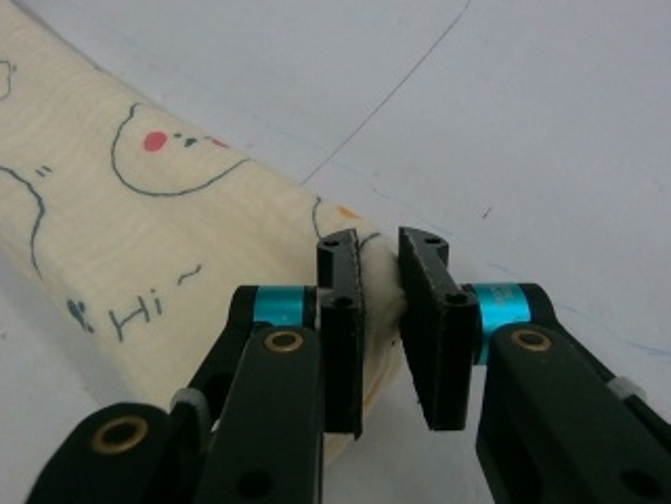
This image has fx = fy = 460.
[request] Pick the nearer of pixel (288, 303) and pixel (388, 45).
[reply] For pixel (288, 303) versus pixel (388, 45), closer to the camera is pixel (288, 303).
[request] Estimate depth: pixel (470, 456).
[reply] The distance from the camera to pixel (470, 456) is 11.2 centimeters.
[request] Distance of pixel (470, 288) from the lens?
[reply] The estimated depth of pixel (470, 288) from the camera is 8.3 centimeters.
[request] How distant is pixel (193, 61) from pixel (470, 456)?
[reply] The segment joining pixel (470, 456) and pixel (193, 61) has a length of 18.0 centimeters.
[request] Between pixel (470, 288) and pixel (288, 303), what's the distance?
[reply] Measured in 3D, the distance from pixel (470, 288) to pixel (288, 303) is 3.4 centimeters.
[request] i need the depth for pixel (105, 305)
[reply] Along the camera's viewing axis, pixel (105, 305) is 11.6 centimeters out.
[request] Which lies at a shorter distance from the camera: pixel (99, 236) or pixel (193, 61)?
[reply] Checking pixel (99, 236) against pixel (193, 61), the one with less depth is pixel (99, 236).
